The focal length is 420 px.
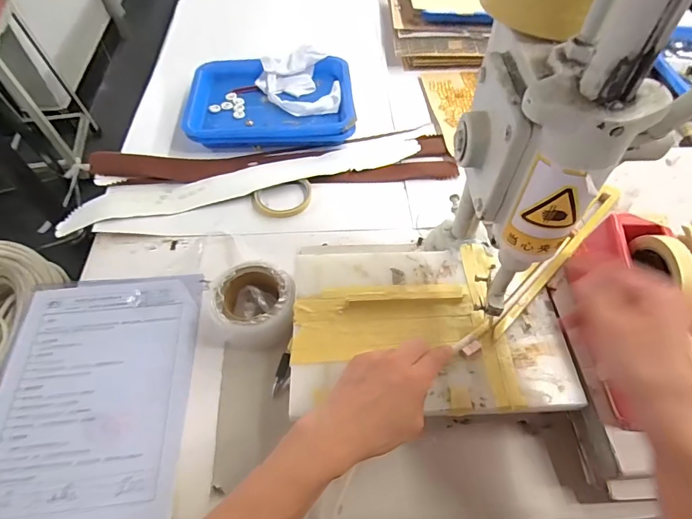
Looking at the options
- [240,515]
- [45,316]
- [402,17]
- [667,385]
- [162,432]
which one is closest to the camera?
[667,385]

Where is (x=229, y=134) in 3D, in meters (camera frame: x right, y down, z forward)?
(-0.194, -0.208, 0.711)

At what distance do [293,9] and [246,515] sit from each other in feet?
3.38

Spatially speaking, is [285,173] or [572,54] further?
[285,173]

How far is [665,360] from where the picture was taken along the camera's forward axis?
0.27 metres

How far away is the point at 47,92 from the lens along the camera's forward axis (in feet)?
5.29

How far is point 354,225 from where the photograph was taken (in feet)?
2.06

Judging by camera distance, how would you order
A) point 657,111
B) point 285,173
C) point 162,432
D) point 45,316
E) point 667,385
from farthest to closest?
point 285,173 → point 45,316 → point 162,432 → point 667,385 → point 657,111

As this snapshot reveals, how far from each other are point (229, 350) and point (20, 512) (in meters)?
0.24

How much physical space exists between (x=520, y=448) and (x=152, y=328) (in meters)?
0.45

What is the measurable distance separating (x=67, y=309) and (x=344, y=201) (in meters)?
0.40

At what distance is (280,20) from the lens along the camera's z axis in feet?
3.16

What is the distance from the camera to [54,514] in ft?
1.32

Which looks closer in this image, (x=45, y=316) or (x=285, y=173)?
(x=45, y=316)

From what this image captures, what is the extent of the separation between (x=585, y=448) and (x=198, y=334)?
1.502 ft

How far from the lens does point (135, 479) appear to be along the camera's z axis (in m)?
0.42

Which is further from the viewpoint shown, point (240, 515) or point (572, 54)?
point (240, 515)

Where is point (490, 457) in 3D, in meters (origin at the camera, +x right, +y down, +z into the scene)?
(0.155, 0.214, 0.434)

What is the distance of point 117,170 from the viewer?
0.65 m

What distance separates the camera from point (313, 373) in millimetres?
428

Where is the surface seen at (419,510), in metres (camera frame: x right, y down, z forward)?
(0.074, 0.253, 0.406)

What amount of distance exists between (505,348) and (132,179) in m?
0.58

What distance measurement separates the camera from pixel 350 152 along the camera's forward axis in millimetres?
708
